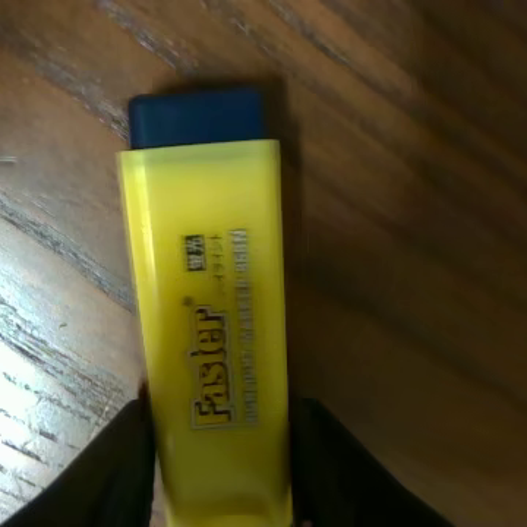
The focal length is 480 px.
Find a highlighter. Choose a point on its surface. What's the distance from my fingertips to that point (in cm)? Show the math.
Where the fingertips would meet: pixel (217, 435), depth ~ 9.5 cm
Highlighter: pixel (198, 167), depth ~ 7.3 cm
Ahead = object depth - fingertip depth = 7.3 - 9.5 = -2.2 cm
Right of the fingertips ~ -0.3 cm
Down from the fingertips ~ -4.9 cm
Total distance = sqrt(ahead**2 + right**2 + down**2) = sqrt((-2.2)**2 + (-0.3)**2 + (-4.9)**2) = 5.4 cm
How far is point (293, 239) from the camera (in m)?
0.090
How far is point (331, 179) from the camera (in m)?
0.088
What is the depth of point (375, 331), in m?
0.096
